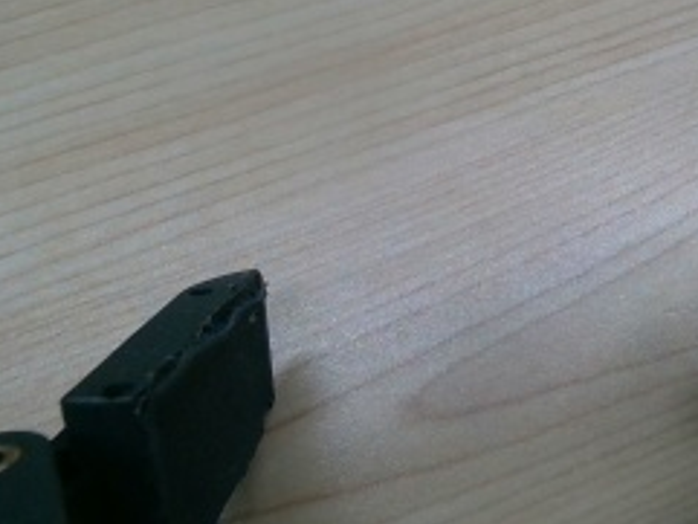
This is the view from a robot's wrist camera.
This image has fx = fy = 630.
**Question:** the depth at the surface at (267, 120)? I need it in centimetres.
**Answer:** The camera is 14.2 cm from the surface at (267, 120).

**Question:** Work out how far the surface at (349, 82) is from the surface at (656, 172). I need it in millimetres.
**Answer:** Around 70 mm.

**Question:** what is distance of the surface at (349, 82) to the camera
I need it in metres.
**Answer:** Looks like 0.144 m.

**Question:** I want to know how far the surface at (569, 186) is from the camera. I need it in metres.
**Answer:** The camera is 0.124 m from the surface at (569, 186).

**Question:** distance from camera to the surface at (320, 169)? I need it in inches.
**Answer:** Around 5.2 in.

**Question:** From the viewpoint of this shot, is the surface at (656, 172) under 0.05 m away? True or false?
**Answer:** False.

